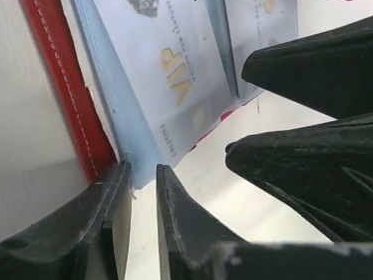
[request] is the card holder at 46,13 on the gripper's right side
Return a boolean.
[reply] False
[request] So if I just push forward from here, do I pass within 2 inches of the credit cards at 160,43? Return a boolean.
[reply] True
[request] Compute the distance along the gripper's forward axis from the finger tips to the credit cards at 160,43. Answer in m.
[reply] 0.047 meters
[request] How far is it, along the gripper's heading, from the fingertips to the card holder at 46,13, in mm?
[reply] 31 millimeters
